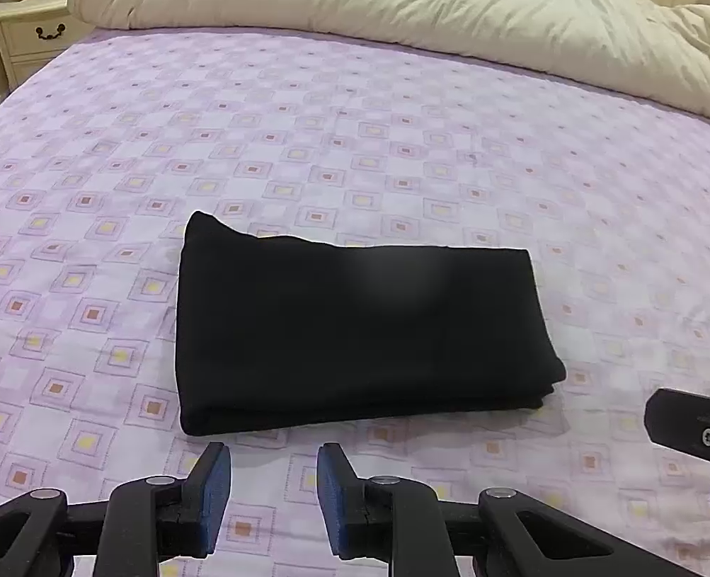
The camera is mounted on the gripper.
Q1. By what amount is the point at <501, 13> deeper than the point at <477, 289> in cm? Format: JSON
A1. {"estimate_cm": 41.6}

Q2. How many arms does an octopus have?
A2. An octopus has eight arms.

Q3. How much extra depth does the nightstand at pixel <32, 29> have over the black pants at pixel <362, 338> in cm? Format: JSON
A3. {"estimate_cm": 96.6}

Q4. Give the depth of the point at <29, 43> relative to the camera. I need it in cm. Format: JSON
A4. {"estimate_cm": 144.0}

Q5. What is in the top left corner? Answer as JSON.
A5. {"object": "cream nightstand with a dark drawer handle"}

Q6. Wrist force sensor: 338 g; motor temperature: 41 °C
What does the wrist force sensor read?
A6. The wrist force sensor reads 338 g.

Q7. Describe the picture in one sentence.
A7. A folded black cloth lies on a bed with a light purple patterned sheet, with black gripper fingers in front of it and a cream cover behind.

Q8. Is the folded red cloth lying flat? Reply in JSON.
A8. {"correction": "the folded cloth is black, not red", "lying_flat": true}

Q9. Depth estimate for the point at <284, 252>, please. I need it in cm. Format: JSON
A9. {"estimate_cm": 47.3}

